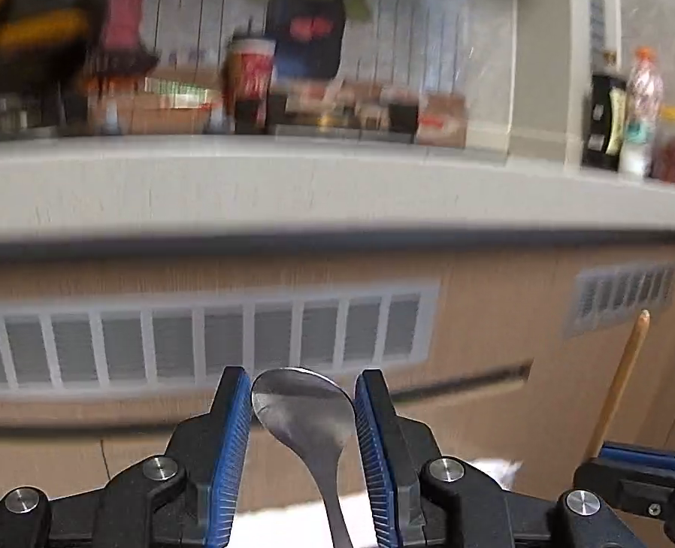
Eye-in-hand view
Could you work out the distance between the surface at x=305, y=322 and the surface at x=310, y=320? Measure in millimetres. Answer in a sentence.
Measured point to point, the surface at x=305, y=322 and the surface at x=310, y=320 are 4 millimetres apart.
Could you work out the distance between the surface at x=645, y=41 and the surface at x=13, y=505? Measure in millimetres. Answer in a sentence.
Measured point to point, the surface at x=645, y=41 and the surface at x=13, y=505 are 1237 millimetres apart.
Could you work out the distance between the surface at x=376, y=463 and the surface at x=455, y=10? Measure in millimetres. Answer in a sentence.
Measured point to point, the surface at x=376, y=463 and the surface at x=455, y=10 are 1078 millimetres apart.
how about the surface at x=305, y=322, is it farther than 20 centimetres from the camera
yes
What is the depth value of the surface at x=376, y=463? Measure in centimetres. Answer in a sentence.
The surface at x=376, y=463 lies at roughly 8.9 centimetres from the camera.
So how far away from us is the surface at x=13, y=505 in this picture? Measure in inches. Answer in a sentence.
The depth of the surface at x=13, y=505 is 2.3 inches.
